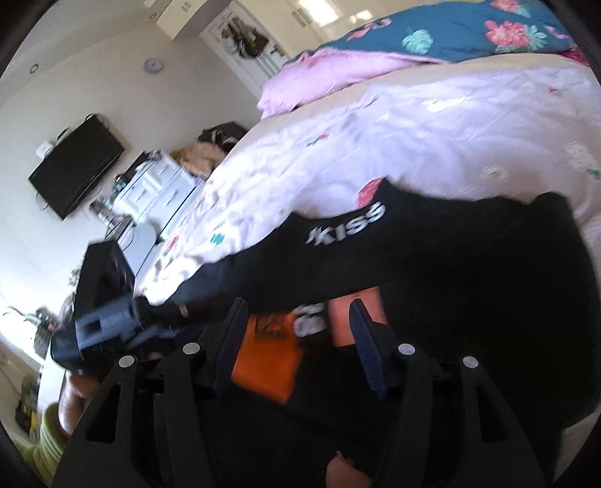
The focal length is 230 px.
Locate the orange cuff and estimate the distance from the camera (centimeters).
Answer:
[266,360], 19.3 centimeters

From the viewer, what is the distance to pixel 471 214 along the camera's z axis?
160 mm

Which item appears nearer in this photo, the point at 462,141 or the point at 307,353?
the point at 307,353

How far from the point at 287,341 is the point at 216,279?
0.18m

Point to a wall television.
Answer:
(75, 164)

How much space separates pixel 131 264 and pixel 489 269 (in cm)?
157.4

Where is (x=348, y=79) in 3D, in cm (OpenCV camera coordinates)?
(21.3, -72.6, 79.0)

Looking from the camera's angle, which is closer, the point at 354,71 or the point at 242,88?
the point at 354,71

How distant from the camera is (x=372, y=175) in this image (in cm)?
29.5

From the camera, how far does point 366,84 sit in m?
0.69

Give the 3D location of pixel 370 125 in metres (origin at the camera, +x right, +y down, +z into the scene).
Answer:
(0.140, -0.238, 0.392)

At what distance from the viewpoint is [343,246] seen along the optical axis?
0.24 m

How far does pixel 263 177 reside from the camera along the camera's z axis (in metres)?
0.51

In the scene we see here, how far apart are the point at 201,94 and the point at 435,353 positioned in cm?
302.8

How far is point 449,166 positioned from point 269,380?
30.2 cm

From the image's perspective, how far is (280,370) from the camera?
0.18m

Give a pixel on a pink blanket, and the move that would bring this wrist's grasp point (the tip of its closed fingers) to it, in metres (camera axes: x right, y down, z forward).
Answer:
[319,79], offset (0.091, -0.801, 0.715)

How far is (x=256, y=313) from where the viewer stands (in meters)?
0.24

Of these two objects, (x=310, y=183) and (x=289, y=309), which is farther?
(x=310, y=183)

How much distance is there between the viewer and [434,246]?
0.553 ft

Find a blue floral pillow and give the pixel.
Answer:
[450, 34]
